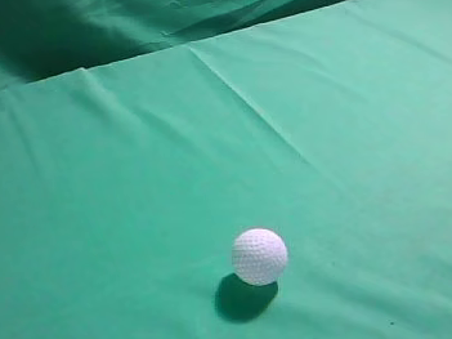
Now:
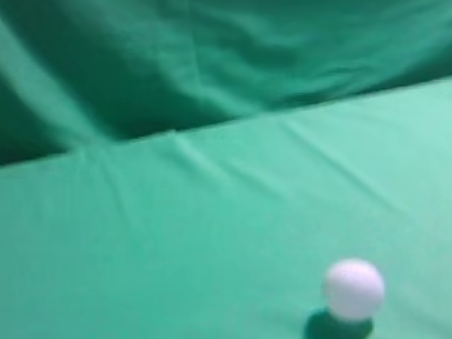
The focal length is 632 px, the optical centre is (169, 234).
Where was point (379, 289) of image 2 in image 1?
[283, 254]
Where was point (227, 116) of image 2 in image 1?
[137, 46]
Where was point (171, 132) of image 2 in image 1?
[81, 69]
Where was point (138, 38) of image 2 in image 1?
out of view
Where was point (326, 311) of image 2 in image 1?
[236, 276]
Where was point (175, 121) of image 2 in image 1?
[85, 54]
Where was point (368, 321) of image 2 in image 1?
[274, 285]
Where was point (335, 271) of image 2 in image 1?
[242, 241]
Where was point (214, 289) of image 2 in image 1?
[131, 256]
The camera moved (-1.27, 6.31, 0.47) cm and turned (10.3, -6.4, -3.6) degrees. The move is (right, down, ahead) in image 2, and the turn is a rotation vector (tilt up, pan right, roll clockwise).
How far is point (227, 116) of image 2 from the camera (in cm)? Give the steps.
In image 1: (137, 46)
Lens distortion: small
Without the rotation = (137, 46) rotated by (-10.3, 6.4, 3.6) degrees = (216, 165)
Shift in y = 165 - 116 = 49 px
Pixels from centre = 165 - 234 = -69 px
Depth = (focal length · move down - pixels from centre · move ahead) / shift = (632 · 6.31 - (-69) · 0.47) / 49 = (3987.92 - (-32.43)) / 49 = 4020.35 / 49 = 82.0 cm
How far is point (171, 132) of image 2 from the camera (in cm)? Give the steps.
In image 1: (81, 69)
Lens distortion: small
Without the rotation = (81, 69) rotated by (-10.3, 6.4, 3.6) degrees = (160, 184)
Shift in y = 184 - 132 = 52 px
Pixels from centre = 184 - 234 = -50 px
Depth = (focal length · move down - pixels from centre · move ahead) / shift = (632 · 6.31 - (-50) · 0.47) / 52 = (3987.92 - (-23.5)) / 52 = 4011.42 / 52 = 77.1 cm
